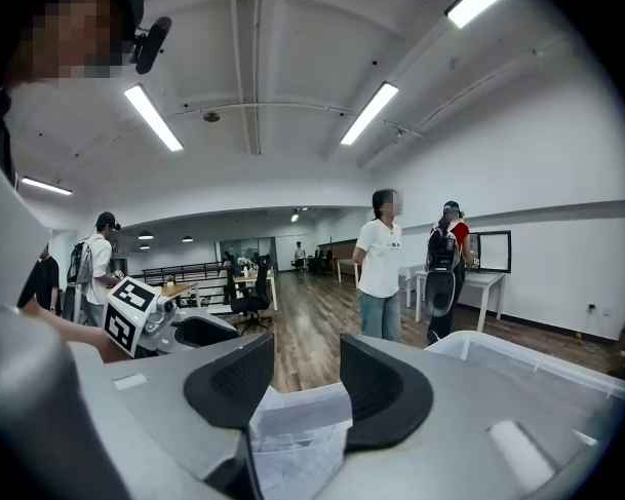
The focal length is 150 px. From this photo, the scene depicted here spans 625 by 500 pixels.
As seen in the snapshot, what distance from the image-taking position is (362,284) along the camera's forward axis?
1081 millimetres

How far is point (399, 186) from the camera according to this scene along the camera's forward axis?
295.6cm

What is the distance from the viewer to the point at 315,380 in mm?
1197

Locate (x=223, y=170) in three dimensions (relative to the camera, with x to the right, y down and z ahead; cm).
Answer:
(-184.2, -166.8, 277.9)

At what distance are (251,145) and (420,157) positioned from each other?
127.67 inches

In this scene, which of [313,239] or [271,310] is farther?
[313,239]

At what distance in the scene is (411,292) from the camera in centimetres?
260.7

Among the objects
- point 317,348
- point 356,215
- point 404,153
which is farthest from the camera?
point 356,215

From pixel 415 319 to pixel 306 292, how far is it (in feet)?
9.02

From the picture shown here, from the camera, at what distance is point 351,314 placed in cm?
252.2

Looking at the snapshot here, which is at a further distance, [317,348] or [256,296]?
[256,296]

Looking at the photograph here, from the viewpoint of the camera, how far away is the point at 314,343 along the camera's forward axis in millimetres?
1811

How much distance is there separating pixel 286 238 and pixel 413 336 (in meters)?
4.30

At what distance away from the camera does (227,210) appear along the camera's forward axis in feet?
9.42

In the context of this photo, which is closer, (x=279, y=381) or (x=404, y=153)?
(x=279, y=381)

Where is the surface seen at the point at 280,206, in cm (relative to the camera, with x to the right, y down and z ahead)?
(-65.9, -90.2, 314.4)

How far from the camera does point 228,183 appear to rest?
2825 mm

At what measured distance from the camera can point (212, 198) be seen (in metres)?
2.74

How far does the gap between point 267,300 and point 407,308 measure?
2398 mm

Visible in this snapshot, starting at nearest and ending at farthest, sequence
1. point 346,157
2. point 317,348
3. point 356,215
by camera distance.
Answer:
point 317,348, point 346,157, point 356,215

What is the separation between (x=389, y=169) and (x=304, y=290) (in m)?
3.74

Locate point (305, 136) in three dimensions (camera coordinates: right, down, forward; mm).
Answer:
(-129, -2272, 2718)

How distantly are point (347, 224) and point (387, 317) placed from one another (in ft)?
14.59
